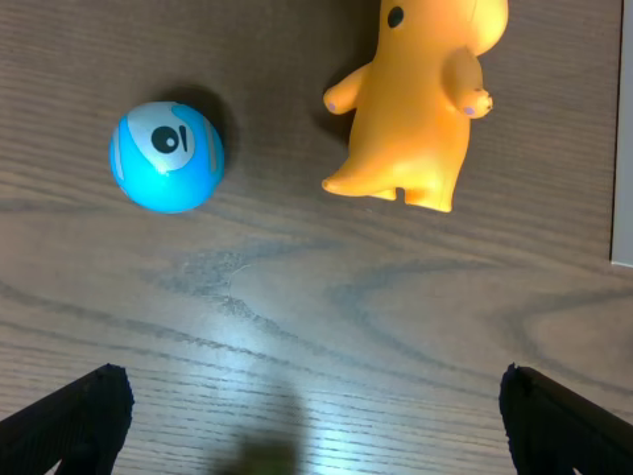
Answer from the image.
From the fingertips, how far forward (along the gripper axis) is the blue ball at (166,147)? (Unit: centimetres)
approx. 13 cm
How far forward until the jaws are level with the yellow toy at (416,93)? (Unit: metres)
approx. 0.15 m
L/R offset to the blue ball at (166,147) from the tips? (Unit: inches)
left by 3 in
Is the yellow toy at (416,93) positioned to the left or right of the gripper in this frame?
right
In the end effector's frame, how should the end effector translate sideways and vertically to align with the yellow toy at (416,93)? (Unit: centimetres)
right by 5 cm; up by 4 cm
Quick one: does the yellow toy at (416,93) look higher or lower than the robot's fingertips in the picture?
higher
